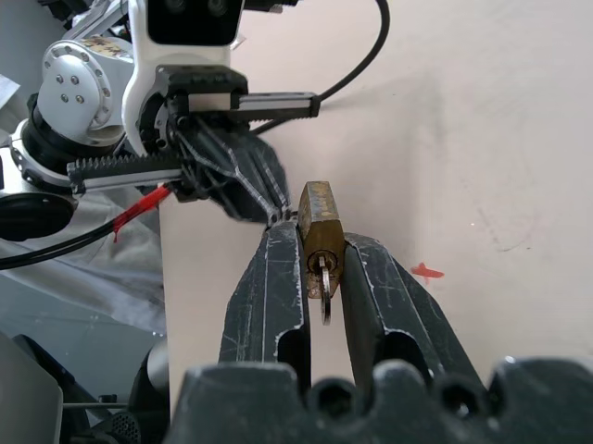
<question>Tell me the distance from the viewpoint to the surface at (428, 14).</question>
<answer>0.326 metres</answer>
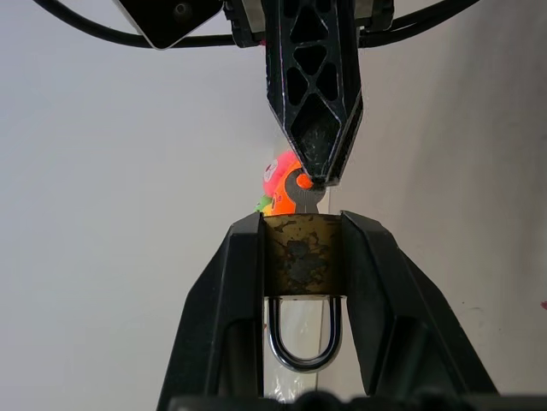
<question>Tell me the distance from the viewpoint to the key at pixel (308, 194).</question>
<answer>0.096 metres</answer>
